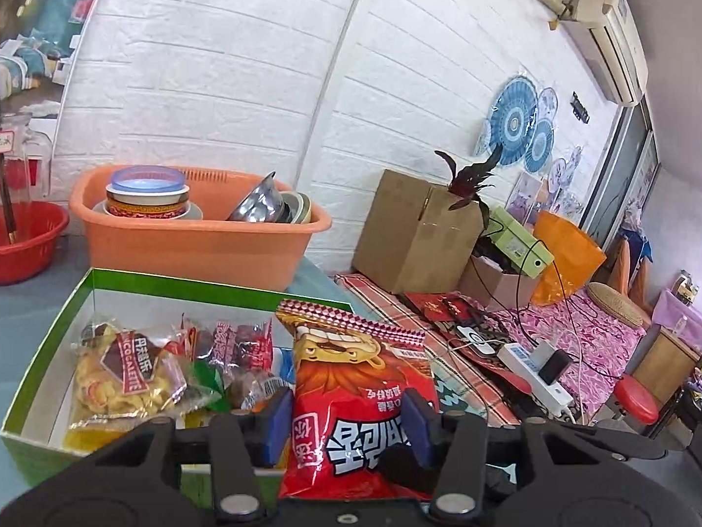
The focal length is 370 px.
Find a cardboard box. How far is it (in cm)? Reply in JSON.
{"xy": [413, 235], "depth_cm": 73.0}
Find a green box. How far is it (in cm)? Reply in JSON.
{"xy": [44, 368], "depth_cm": 19.3}
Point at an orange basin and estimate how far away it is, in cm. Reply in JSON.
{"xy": [202, 250], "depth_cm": 35.6}
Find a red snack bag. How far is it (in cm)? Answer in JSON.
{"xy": [359, 407], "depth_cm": 13.5}
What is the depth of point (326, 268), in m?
0.843
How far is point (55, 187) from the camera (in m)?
0.395
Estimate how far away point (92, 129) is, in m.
0.390
